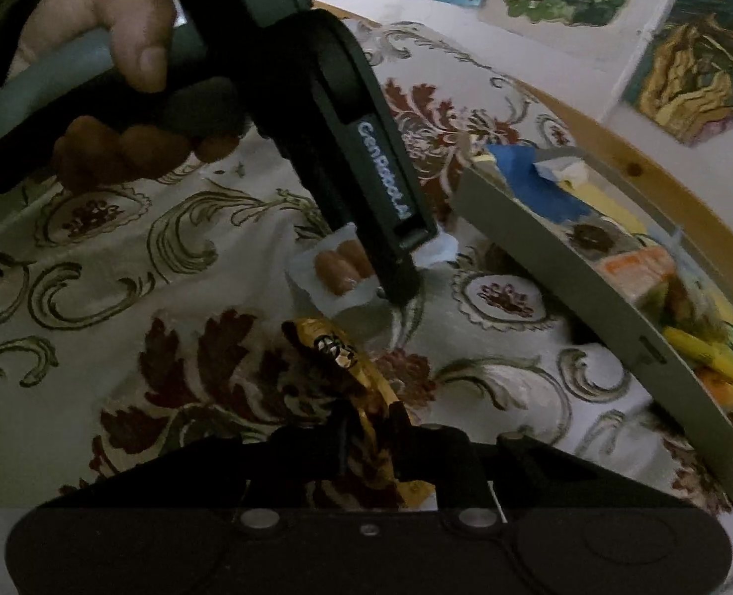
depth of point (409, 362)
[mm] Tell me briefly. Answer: Measured from the camera, point (409, 362) is 192 mm away.
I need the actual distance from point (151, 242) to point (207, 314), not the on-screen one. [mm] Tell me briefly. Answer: distance from point (151, 242) to point (207, 314) is roughly 65 mm
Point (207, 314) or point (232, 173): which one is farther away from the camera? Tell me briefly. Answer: As for point (207, 314) and point (232, 173), the farther away is point (232, 173).
